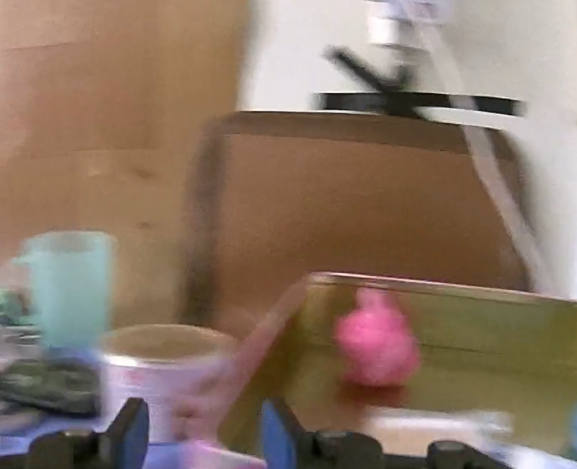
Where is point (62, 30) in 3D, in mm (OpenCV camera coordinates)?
(-240, -232, 516)

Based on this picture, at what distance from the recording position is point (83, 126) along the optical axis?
0.54 metres

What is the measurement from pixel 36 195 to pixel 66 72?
0.470 ft

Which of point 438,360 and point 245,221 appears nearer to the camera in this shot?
point 438,360

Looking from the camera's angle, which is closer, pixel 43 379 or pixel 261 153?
pixel 43 379

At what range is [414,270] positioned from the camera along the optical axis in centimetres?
53.0

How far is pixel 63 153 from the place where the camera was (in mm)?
539

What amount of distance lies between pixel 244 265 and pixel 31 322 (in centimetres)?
22.0

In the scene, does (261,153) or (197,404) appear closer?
(197,404)

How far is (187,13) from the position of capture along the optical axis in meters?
0.52

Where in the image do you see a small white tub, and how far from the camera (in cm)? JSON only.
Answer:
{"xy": [164, 380], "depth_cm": 29.1}

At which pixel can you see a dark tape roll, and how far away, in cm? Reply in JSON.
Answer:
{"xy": [47, 384], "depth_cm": 31.2}

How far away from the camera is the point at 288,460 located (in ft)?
0.32

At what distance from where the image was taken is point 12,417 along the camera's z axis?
0.29 metres

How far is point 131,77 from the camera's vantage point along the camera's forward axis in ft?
1.73

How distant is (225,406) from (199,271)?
1.089 ft

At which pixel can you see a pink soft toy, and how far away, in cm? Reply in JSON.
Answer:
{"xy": [377, 348], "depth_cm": 38.1}

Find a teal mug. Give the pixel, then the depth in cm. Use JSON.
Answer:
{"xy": [72, 288], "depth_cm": 45.7}

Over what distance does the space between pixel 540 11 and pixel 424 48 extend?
0.18m

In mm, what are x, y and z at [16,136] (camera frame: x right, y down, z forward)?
(-301, -117, 533)

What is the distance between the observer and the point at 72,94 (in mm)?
528
